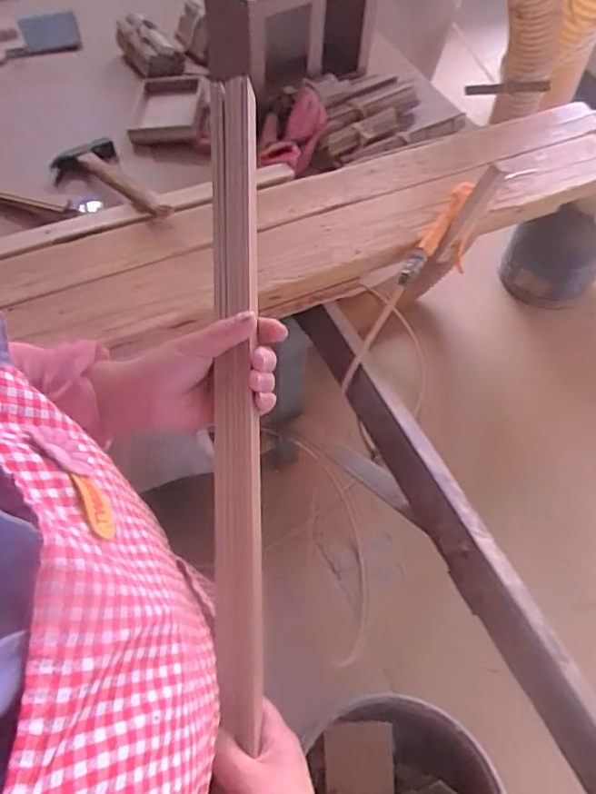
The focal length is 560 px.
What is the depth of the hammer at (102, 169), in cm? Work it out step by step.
Opposite edges: (49, 163), (174, 209)
Actual size across the view ~ 19.9 cm
Apparent size = sqrt((174 - 49)**2 + (209 - 163)**2) = 133 px
Distance from the camera = focal length * actual size / apparent size = 560 * 19.9 / 133 = 83.8 cm
